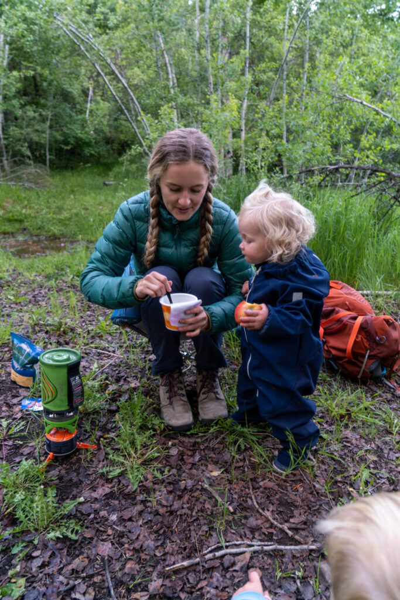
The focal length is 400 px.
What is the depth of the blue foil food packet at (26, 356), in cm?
225.6
